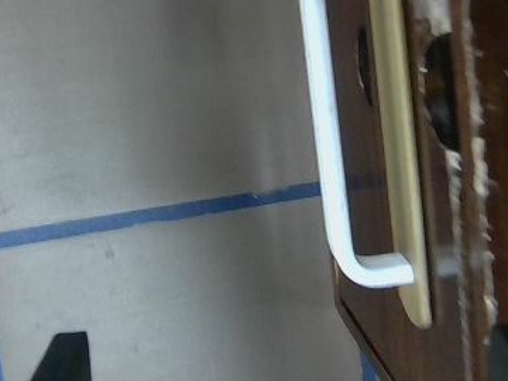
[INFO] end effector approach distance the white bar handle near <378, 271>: 3.9 in
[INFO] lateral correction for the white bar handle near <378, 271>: 1.8 in right
